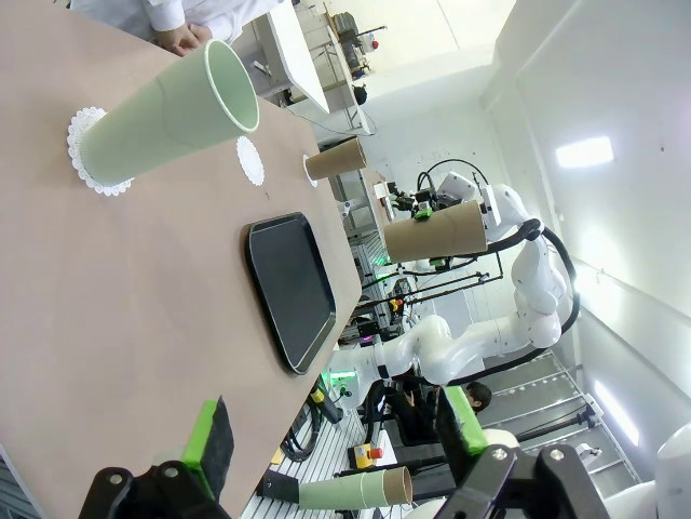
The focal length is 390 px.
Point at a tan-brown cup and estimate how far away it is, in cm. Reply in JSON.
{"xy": [455, 229], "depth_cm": 59.7}
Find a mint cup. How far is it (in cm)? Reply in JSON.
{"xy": [200, 103], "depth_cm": 25.6}
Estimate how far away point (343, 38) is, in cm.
431.3
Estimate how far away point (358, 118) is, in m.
4.47
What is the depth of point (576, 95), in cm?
262.1
